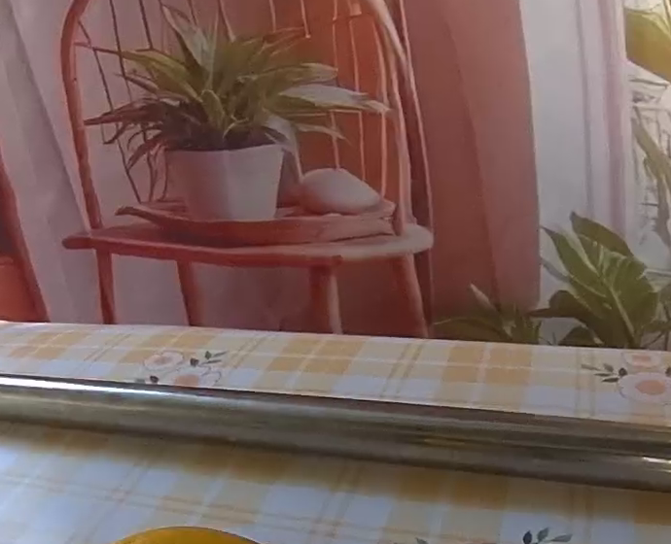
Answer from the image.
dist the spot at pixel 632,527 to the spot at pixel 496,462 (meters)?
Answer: Approx. 0.066 m.
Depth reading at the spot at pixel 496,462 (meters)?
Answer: Approx. 0.298 m.
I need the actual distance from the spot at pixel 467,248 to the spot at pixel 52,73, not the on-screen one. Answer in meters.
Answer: Approx. 0.507 m.
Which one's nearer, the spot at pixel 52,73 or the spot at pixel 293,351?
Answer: The spot at pixel 293,351.
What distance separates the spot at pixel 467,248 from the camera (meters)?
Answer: Approx. 0.724 m.
